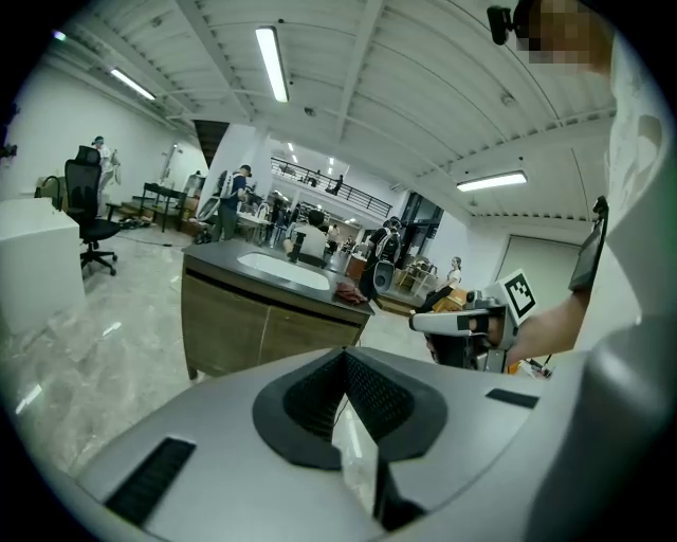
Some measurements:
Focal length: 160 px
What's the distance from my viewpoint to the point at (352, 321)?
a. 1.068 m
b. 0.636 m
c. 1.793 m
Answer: b
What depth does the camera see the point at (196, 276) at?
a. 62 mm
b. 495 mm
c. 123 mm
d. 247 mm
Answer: b
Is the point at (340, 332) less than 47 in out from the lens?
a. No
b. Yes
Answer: b
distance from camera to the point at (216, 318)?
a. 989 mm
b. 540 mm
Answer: b
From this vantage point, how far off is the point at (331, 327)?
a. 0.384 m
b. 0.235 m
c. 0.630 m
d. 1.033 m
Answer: c
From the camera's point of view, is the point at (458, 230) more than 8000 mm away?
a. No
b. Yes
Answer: a
